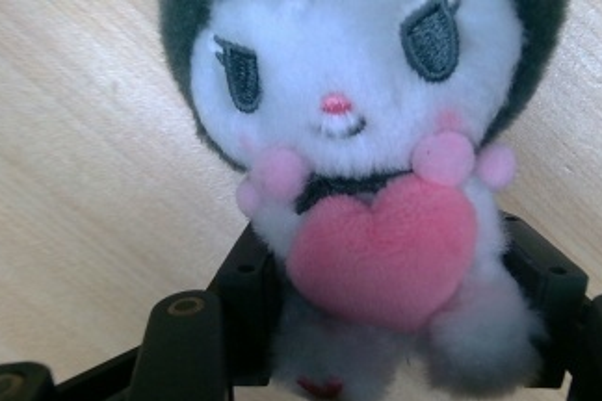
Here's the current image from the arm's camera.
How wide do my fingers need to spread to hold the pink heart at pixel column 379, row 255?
Side to side, the width of the pink heart at pixel column 379, row 255 is about 27 millimetres.
